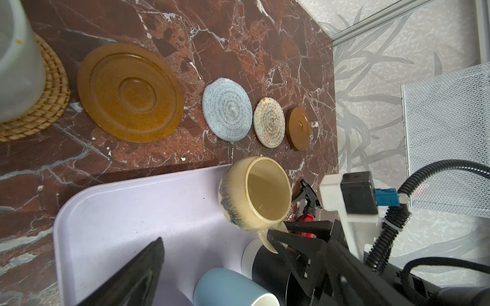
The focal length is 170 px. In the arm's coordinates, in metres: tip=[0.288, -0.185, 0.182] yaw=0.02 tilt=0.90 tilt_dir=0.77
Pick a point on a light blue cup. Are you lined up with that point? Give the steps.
Light blue cup: at (223, 288)
Spot straight below the gripper: (150, 206)
Gap right in the picture ≈ 0.077 m
Gap up in the picture ≈ -0.100 m
Picture right, in the arm's axes = (cos(yaw), sin(yaw)) = (cos(0.02), sin(0.02)) = (1.000, 0.020)
Picture up, in the arm's axes = (-sin(yaw), cos(yaw)) = (-0.020, 1.000)
Move = gap right * picture right + gap up * picture up = 0.077 * (1.000, 0.020) + (-0.100) * (-0.020, 1.000) = (0.079, -0.098) m
Target = tip + move = (0.288, -0.185) + (0.079, -0.098) = (0.367, -0.283) m
Length of the move = sqrt(0.079^2 + (-0.098)^2) = 0.126 m
Lined up (within 0.02 m)? 0.126 >= 0.02, so no
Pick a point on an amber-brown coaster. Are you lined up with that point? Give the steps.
Amber-brown coaster: at (130, 90)
Spot straight below the gripper: (150, 206)
Gap right in the picture ≈ -0.030 m
Gap up in the picture ≈ 0.131 m
Picture right, in the arm's axes = (cos(yaw), sin(yaw)) = (cos(0.02), sin(0.02)) = (1.000, 0.020)
Picture up, in the arm's axes = (-sin(yaw), cos(yaw)) = (-0.020, 1.000)
Move = gap right * picture right + gap up * picture up = -0.030 * (1.000, 0.020) + 0.131 * (-0.020, 1.000) = (-0.033, 0.130) m
Target = tip + move = (0.288, -0.185) + (-0.033, 0.130) = (0.255, -0.055) m
Length of the move = sqrt((-0.033)^2 + 0.130^2) = 0.134 m
Lined up (within 0.02 m)? 0.134 >= 0.02, so no
